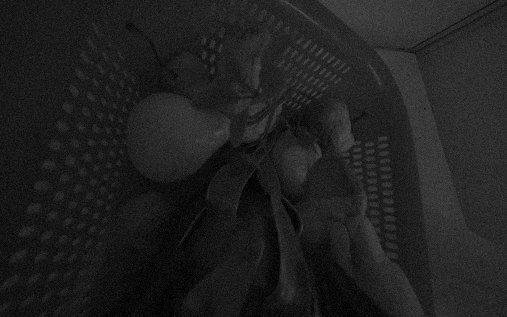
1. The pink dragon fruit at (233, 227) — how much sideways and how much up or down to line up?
0.8 centimeters left / 1.2 centimeters up
